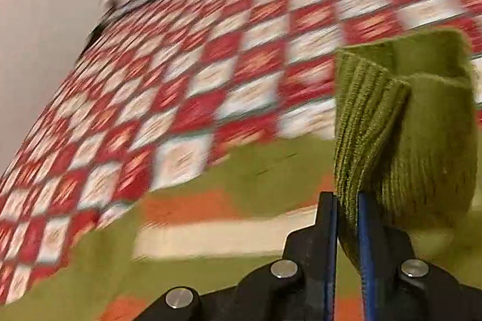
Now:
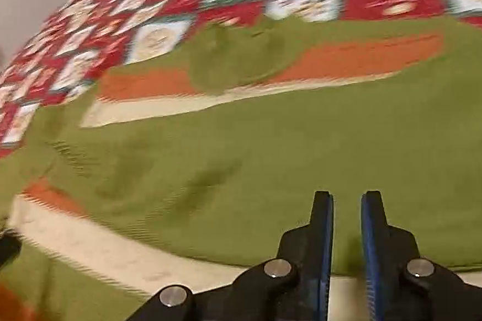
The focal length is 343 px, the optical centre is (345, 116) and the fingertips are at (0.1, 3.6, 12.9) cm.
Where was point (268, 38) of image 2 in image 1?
[299, 161]
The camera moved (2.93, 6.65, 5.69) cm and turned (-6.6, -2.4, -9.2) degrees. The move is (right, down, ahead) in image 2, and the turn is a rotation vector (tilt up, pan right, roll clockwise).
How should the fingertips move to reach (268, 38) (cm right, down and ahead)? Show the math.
Same point in image 1: (299, 161)
Lens distortion: small
With the camera's turn undone = (299, 161) rotated by (6.6, 2.4, 9.2) degrees = (310, 115)
Disparity in y = 115 − 38 = 77 px
Pixels from centre = 115 − 116 = -1 px
Depth = (focal length × move down − pixels from centre × move ahead) ÷ disparity = (343 × 6.65 − (-1) × 5.69) ÷ 77 = (2280.95 − (-5.69)) ÷ 77 = 2286.64 ÷ 77 = 29.7 cm
Right of the camera ≈ -6.9 cm
Down from the camera ≈ -7.0 cm
Offset = (right, down, depth) − fingertips = (-6.9, -7.0, 29.7) − (0.1, 3.6, 12.9) = (-7.0, -10.6, 16.8) cm
Between the fingers? no
